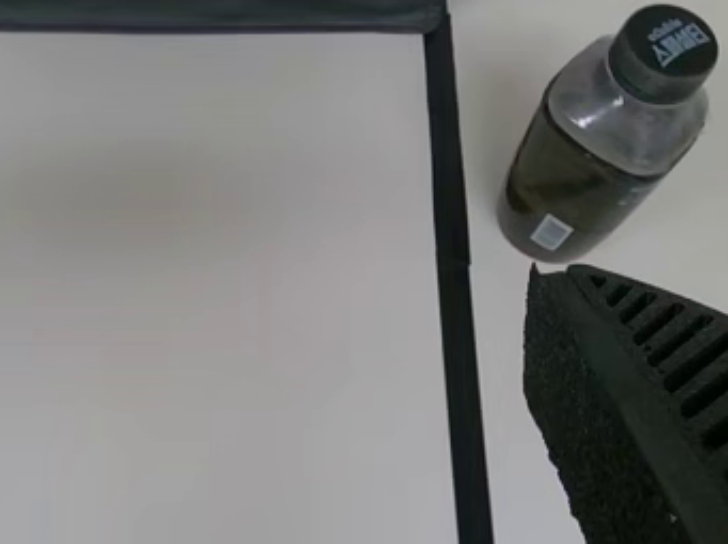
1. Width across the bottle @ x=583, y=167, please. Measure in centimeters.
Looks like 6.5 cm.
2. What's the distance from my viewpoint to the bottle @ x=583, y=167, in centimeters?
I'd estimate 37.9 cm.
